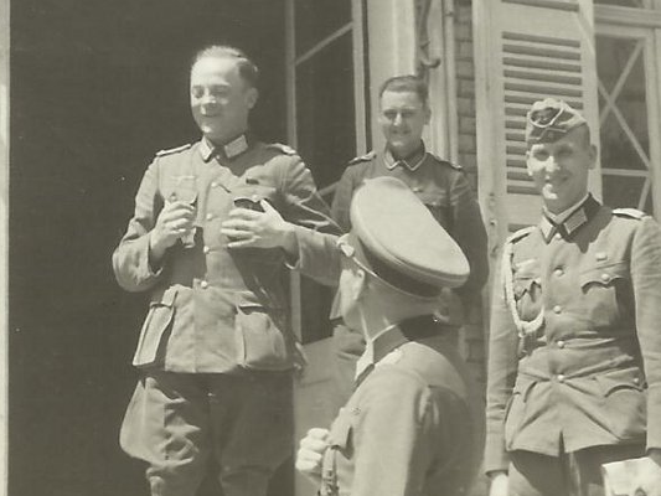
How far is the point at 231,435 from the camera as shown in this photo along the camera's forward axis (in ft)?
15.2

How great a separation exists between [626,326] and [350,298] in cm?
116

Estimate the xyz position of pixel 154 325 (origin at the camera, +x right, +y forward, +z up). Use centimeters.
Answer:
(-53, 471, -23)

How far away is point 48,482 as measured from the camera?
8480mm

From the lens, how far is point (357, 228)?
10.2 ft

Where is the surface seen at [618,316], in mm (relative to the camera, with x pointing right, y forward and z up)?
(744, 4025, -178)

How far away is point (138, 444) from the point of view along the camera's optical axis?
4.62m

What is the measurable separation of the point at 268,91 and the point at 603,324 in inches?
141

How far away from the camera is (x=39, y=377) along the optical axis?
8674mm

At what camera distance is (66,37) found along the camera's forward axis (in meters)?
8.78

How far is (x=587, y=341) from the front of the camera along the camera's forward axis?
4.06m

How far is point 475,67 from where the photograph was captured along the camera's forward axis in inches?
256

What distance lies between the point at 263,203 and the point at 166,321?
0.46 m

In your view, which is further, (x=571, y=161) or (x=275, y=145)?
(x=275, y=145)

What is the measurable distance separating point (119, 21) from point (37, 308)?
165 cm

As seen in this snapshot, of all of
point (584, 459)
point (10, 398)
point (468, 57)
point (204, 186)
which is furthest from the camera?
point (10, 398)

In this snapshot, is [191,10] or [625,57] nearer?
[625,57]

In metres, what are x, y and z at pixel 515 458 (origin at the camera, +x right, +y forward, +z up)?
(0.48, 4.08, -0.55)

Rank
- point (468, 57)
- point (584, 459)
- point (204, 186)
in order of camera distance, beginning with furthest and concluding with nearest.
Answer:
1. point (468, 57)
2. point (204, 186)
3. point (584, 459)

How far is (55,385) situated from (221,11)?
223 centimetres

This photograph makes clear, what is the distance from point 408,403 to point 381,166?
8.35ft

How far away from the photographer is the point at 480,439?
3.14 m

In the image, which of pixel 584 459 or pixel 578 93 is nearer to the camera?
pixel 584 459
